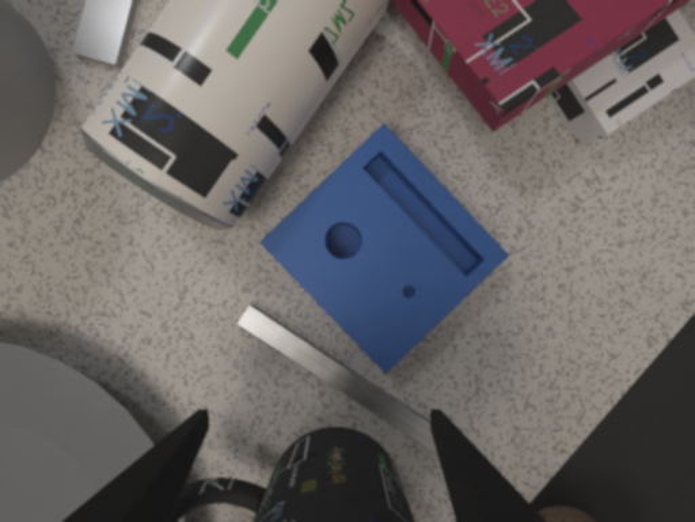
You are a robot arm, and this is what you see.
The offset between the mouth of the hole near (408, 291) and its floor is 0.6 centimetres.
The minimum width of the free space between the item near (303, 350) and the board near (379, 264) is 1.0 centimetres.
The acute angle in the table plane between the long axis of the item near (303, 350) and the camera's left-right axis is 33°.
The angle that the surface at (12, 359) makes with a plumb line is 70°.
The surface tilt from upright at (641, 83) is 90°.
